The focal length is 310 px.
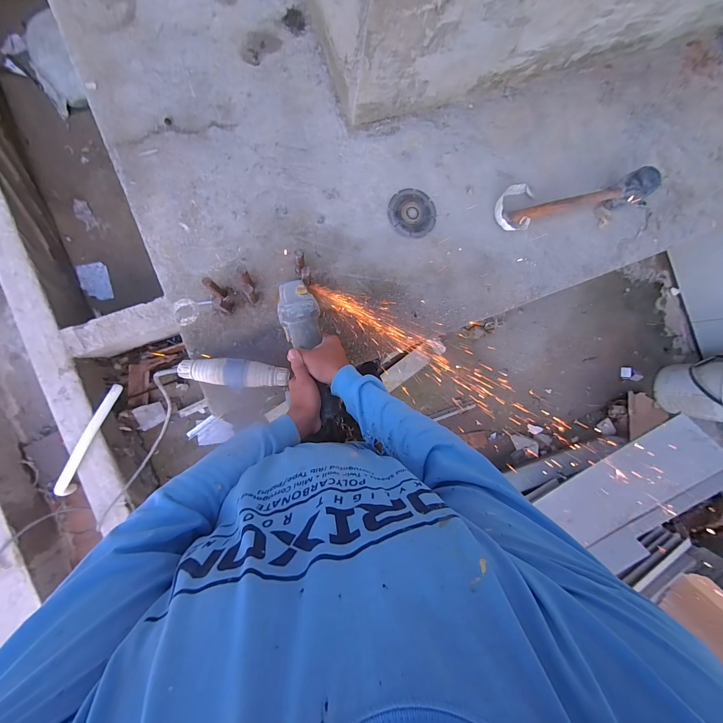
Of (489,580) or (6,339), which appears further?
(6,339)

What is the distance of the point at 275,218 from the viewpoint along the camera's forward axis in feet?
2.06

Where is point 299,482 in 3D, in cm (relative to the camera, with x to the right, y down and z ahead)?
(-6.4, 12.5, 31.9)

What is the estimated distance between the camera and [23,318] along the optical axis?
104.7 centimetres

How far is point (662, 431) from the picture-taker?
1.16 m

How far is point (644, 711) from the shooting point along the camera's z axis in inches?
5.48

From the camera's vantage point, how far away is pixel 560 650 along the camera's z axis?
16.0cm

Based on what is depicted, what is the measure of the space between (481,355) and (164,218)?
4.257 feet

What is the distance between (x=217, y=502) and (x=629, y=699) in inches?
14.40

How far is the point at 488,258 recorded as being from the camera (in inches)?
26.96

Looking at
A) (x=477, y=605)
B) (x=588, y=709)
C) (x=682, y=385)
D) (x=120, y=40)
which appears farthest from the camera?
(x=682, y=385)

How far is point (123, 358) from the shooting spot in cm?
127.3

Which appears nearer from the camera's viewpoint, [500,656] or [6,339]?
[500,656]

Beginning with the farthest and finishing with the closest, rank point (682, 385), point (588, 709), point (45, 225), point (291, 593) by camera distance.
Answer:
1. point (682, 385)
2. point (45, 225)
3. point (291, 593)
4. point (588, 709)

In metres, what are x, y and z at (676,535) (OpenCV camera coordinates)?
(1.149, 0.634, 1.128)

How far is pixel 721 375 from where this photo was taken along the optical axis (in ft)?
3.81

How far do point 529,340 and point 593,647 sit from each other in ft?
4.71

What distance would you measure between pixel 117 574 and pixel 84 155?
1669 millimetres

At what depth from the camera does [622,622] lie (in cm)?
17.1

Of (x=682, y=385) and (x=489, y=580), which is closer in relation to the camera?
(x=489, y=580)

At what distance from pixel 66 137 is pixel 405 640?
6.254ft

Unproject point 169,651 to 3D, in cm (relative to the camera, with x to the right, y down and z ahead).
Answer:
(-10.8, 16.4, 17.4)

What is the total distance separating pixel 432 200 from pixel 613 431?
141.7cm
